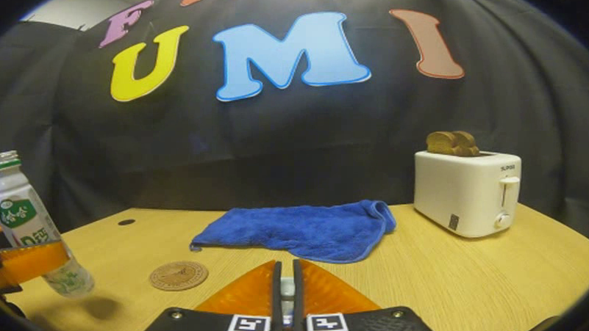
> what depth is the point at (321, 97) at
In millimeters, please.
about 553mm
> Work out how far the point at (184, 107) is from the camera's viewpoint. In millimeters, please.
about 644mm
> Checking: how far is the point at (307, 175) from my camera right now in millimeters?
about 608mm
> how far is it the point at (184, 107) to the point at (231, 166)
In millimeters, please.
about 249mm
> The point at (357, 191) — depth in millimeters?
about 589mm
